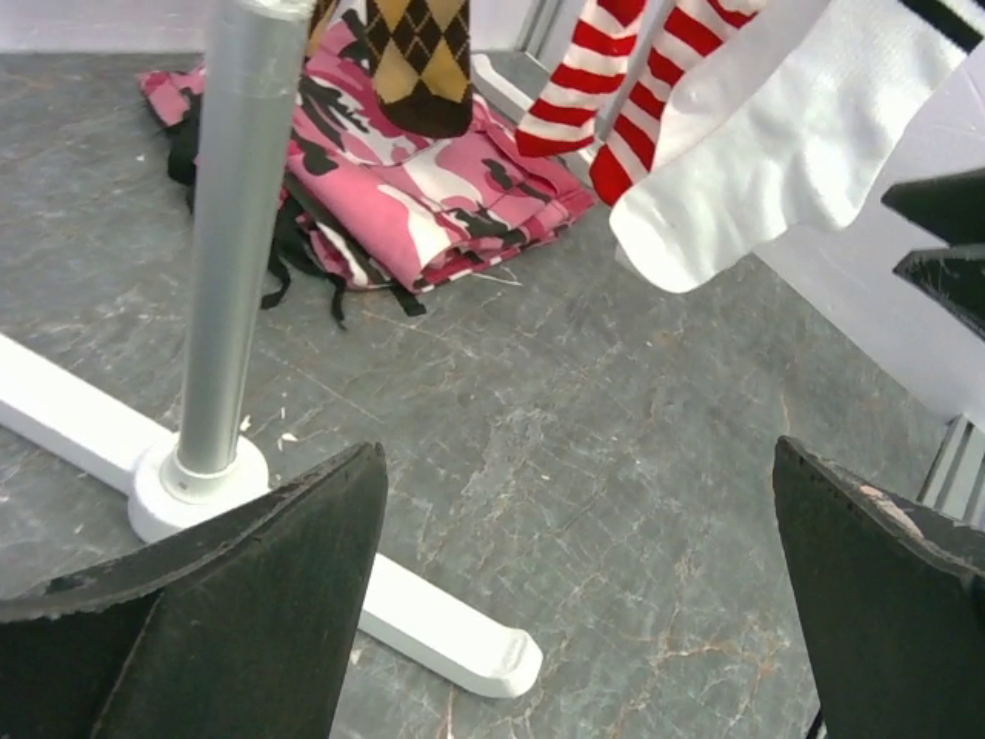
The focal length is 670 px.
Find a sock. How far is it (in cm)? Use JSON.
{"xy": [781, 168], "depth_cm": 38.9}
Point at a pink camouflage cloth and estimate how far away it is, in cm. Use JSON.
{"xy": [424, 208], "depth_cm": 48.1}
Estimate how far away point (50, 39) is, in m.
0.495
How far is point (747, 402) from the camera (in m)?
0.595
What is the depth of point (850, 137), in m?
0.361
